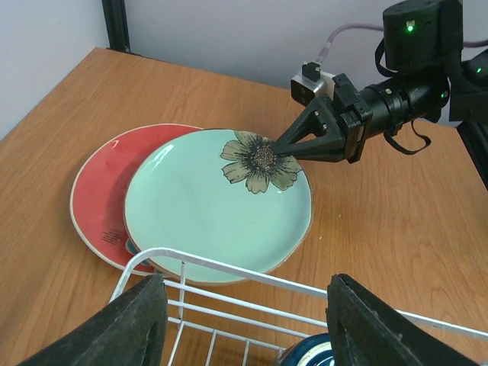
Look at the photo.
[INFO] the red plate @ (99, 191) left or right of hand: left
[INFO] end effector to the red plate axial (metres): 0.22
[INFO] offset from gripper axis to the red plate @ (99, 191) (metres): left: 0.16, down: 0.07
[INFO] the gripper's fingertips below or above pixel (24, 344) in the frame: above
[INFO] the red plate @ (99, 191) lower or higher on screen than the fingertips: higher
